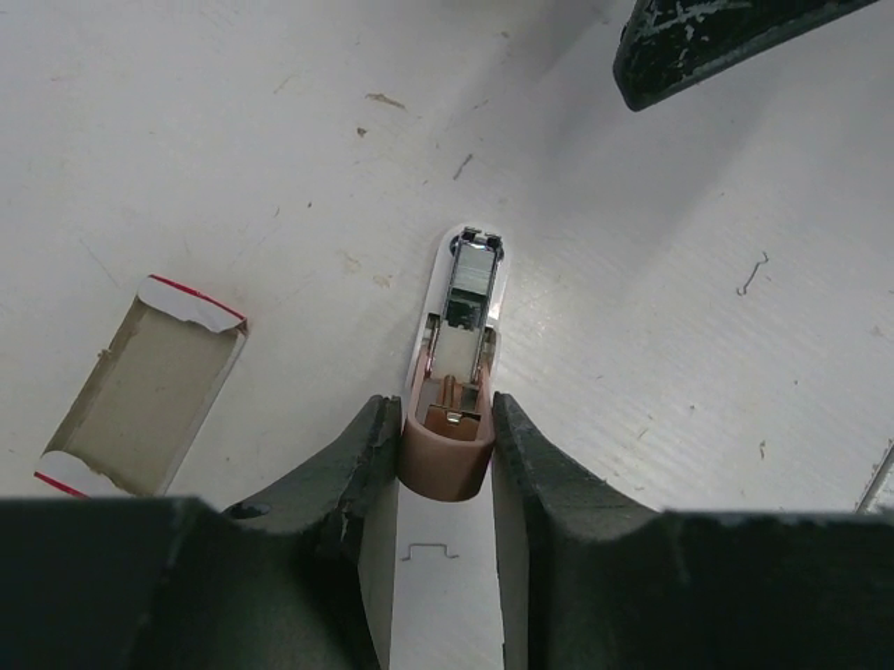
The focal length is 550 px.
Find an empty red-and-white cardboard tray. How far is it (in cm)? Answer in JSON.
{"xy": [140, 391], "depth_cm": 18.5}
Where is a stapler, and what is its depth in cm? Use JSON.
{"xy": [468, 314], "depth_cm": 17.7}
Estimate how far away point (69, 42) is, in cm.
20.9
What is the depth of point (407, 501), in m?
0.19
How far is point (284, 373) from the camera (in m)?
0.19
